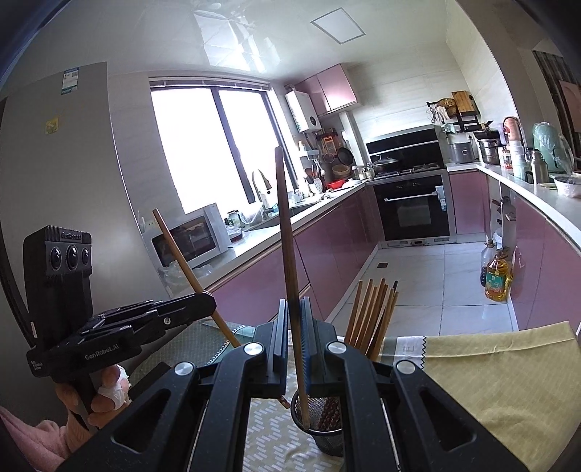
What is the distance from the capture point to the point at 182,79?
1.262 meters

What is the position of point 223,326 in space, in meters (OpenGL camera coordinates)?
(-0.054, -0.059, -0.163)

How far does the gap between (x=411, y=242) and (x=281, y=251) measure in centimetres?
169.1

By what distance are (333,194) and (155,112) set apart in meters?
1.689

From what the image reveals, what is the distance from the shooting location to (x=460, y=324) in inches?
40.91

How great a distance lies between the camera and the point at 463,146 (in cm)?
154.4

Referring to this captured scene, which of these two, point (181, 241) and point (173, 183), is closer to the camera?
point (181, 241)

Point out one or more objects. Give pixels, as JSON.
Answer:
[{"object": "dark chopstick", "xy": [287, 254]}]

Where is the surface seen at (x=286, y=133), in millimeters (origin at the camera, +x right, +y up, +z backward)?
(-62, 1314, -2238)

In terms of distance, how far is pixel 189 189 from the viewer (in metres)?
1.444

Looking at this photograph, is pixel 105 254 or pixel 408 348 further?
pixel 105 254

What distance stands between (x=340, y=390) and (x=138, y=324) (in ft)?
0.423

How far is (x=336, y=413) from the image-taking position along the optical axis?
20.4 centimetres

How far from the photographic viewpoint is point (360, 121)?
7.772 feet

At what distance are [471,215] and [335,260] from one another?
151.5 centimetres

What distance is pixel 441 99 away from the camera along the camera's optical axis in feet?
5.431

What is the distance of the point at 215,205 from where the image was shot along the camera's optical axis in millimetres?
1096

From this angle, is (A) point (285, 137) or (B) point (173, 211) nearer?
(B) point (173, 211)
